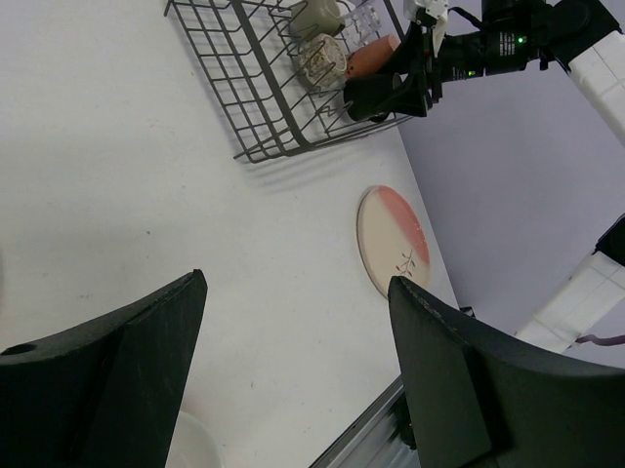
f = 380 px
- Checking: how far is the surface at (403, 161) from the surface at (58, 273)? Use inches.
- 25.7 inches
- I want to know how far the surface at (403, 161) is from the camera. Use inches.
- 30.8 inches
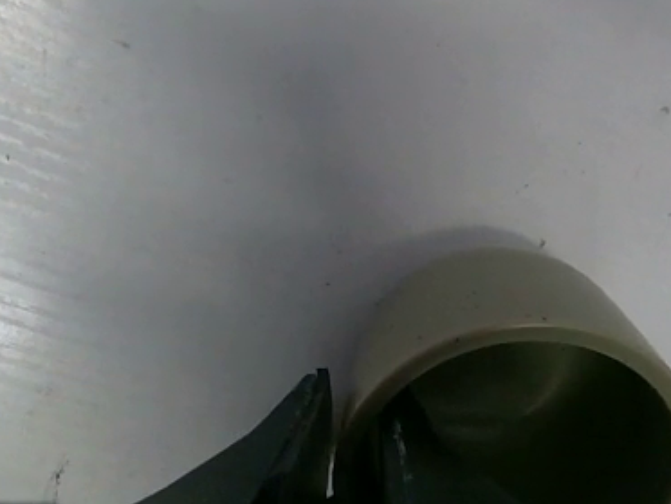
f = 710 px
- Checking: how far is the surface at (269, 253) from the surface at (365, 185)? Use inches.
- 1.0 inches
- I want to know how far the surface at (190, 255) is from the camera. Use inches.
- 6.1 inches
